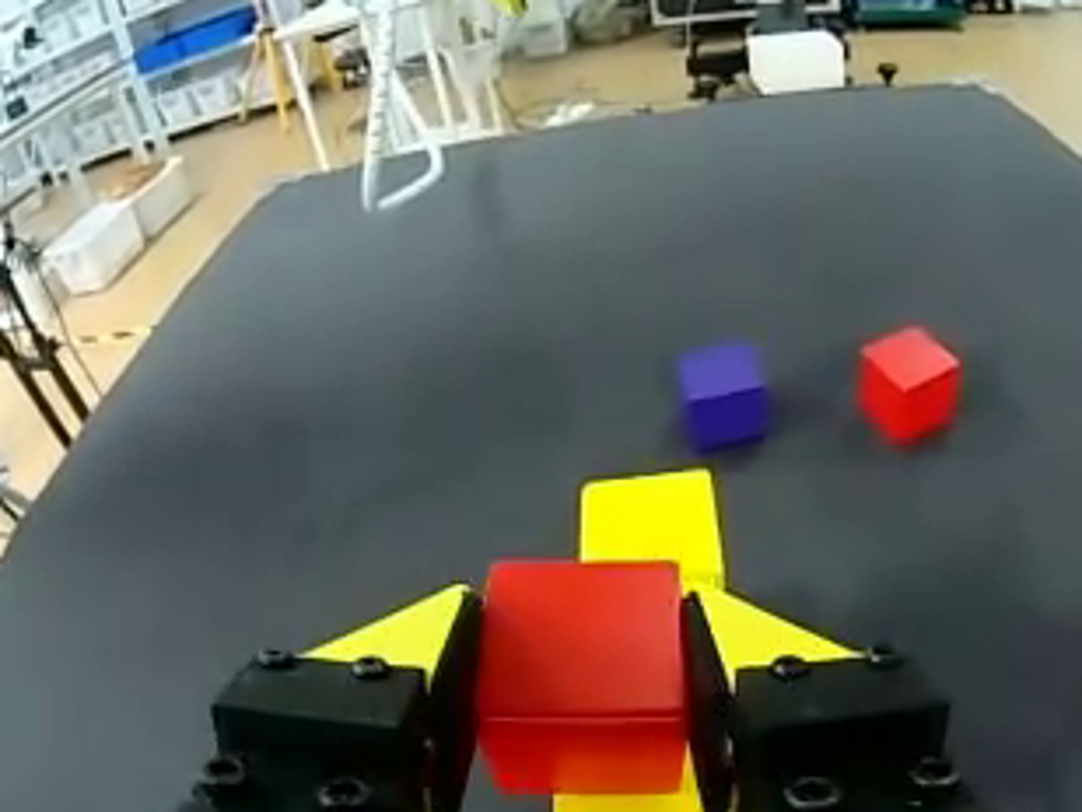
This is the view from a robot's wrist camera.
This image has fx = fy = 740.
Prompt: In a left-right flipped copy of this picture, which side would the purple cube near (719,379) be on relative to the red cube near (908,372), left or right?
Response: right

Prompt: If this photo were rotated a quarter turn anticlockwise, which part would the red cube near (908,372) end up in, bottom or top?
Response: top

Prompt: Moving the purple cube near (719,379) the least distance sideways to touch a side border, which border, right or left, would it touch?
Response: right

